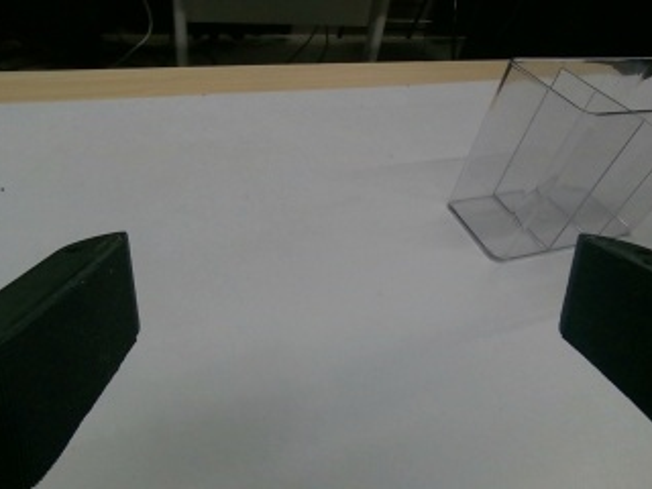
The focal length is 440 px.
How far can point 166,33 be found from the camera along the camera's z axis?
177.5 centimetres

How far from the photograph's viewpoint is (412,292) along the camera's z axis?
0.819ft

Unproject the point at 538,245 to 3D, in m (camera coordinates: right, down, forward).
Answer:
(0.136, 0.001, 0.284)

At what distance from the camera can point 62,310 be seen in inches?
2.61

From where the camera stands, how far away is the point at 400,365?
0.703ft

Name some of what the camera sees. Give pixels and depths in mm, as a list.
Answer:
- box (581, 161): 230 mm

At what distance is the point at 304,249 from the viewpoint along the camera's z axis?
0.260m

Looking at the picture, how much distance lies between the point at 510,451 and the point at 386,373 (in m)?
0.062

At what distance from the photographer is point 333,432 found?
18.6 cm

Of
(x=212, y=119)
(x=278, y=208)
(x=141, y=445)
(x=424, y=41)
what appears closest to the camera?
(x=141, y=445)

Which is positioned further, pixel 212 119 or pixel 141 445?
pixel 212 119

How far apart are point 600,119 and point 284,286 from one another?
175 millimetres

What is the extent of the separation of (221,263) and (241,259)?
0.012 meters

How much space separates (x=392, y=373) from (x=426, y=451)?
1.45 inches

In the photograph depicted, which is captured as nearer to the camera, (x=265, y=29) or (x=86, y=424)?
(x=86, y=424)

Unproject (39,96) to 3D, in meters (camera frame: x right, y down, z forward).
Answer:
(-0.237, -0.122, 0.361)

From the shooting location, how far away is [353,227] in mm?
281

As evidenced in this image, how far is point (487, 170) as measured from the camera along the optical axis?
0.905 ft
